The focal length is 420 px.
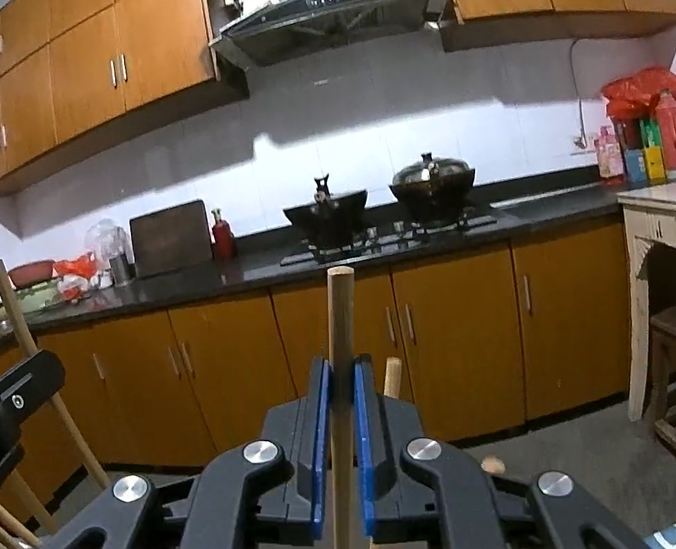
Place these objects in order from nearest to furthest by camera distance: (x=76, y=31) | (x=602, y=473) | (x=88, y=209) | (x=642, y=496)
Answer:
(x=642, y=496)
(x=602, y=473)
(x=76, y=31)
(x=88, y=209)

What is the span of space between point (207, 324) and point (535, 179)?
1.464 metres

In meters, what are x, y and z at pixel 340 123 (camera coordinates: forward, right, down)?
(1.750, 0.010, -0.651)

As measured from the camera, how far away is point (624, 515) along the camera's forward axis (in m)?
0.809

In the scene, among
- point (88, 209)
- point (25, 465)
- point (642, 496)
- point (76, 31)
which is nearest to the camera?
point (642, 496)

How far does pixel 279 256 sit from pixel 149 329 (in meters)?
0.557

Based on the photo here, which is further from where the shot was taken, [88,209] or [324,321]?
[88,209]

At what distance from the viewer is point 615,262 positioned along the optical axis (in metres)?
1.175

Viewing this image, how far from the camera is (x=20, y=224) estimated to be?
2.054 metres

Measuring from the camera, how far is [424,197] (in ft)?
4.735

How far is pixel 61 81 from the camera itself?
4.810ft

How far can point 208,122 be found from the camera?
5.952 ft

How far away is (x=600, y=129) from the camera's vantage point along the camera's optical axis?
5.098ft

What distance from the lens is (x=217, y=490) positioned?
6.8cm

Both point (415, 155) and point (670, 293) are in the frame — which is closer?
point (670, 293)

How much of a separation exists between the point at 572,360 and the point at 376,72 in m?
1.397

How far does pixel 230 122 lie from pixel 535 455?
1.838 metres

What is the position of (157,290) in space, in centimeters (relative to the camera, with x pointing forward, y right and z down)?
(152.5, -69.4, 6.6)

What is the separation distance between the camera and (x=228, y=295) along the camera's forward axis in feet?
4.422

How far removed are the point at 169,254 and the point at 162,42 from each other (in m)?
0.966

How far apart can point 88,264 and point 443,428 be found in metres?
1.855

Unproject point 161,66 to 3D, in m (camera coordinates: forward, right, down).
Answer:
(1.408, -0.694, -0.806)

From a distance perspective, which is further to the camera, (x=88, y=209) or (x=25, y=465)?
(x=88, y=209)
